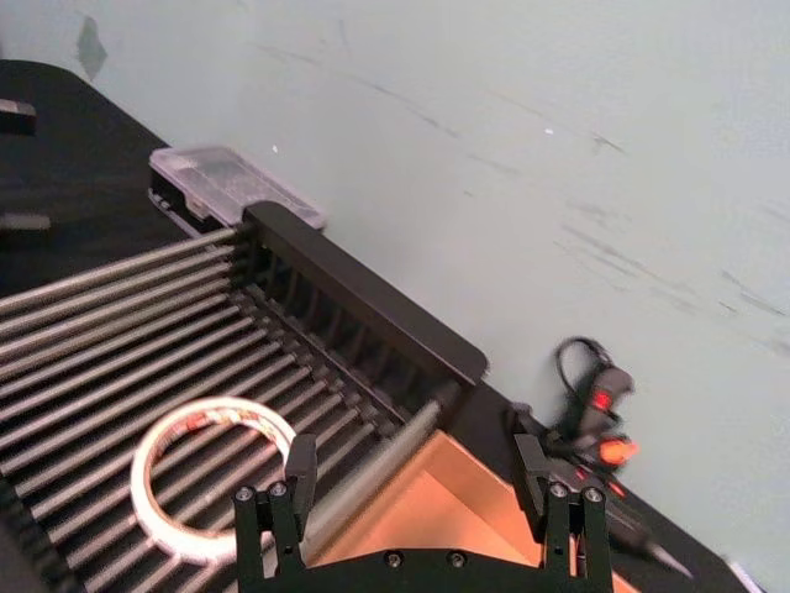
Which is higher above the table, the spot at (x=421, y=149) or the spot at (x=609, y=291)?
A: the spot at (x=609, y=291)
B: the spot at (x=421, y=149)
B: the spot at (x=421, y=149)
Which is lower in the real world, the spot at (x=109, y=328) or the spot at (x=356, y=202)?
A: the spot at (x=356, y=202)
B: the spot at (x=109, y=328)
B: the spot at (x=109, y=328)
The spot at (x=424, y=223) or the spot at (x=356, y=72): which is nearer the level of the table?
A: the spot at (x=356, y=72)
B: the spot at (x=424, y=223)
B: the spot at (x=424, y=223)
